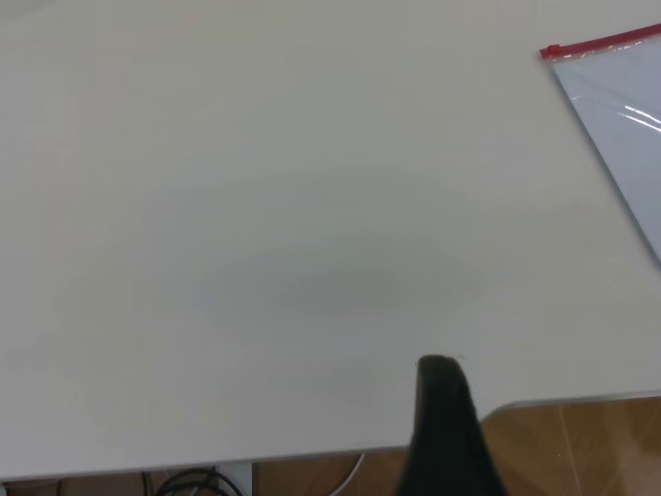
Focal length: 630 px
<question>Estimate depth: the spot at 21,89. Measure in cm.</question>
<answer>The spot at 21,89 appears at a camera distance of 59.4 cm.</answer>
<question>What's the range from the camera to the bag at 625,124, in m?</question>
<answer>The bag at 625,124 is at a depth of 0.566 m.</answer>
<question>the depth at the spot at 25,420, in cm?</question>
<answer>The depth of the spot at 25,420 is 46.6 cm.</answer>
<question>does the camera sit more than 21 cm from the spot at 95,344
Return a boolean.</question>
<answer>True</answer>
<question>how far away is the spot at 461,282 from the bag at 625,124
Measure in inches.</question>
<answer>Going straight from the bag at 625,124 to the spot at 461,282 covers 8.5 in.</answer>
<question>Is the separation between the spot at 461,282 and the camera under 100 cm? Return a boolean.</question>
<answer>True</answer>
